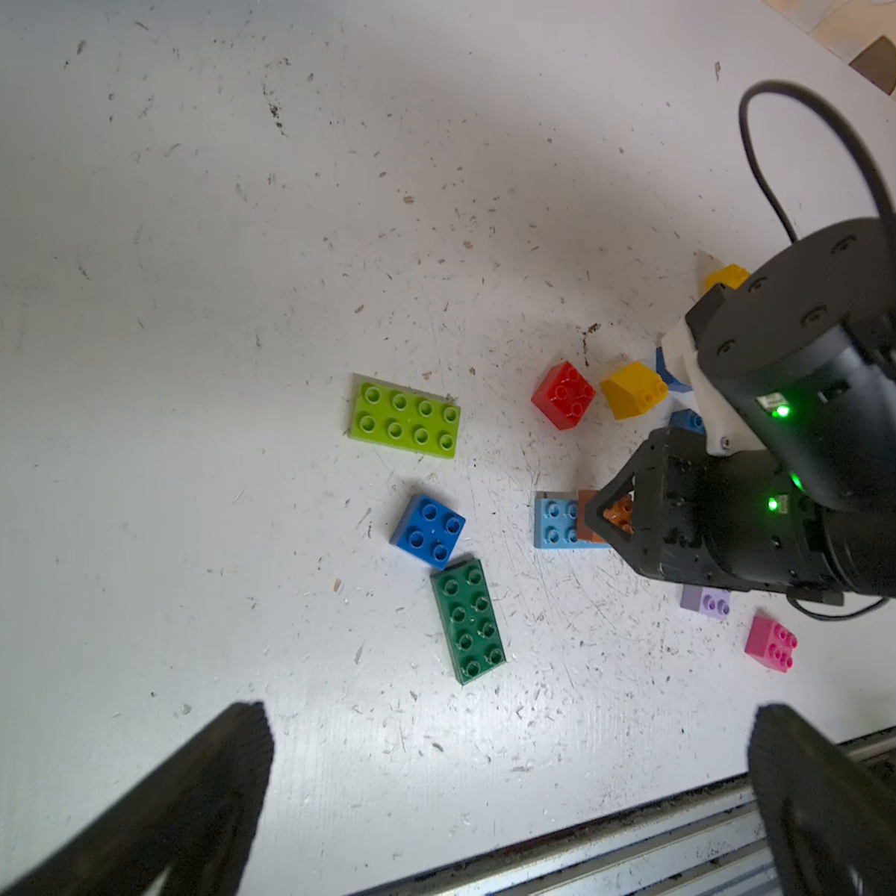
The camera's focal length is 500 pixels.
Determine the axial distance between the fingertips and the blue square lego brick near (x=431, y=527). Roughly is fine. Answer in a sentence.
The approach depth from the fingertips to the blue square lego brick near (x=431, y=527) is about 7 inches.
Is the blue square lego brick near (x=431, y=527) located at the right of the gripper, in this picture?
No.
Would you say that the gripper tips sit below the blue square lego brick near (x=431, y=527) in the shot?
Yes.
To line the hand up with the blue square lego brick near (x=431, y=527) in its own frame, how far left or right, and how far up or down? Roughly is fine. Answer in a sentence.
The alignment correction needed for the blue square lego brick near (x=431, y=527) in the gripper's frame is 2 inches to the left and 3 inches down.
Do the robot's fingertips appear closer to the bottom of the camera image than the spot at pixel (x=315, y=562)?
Yes.
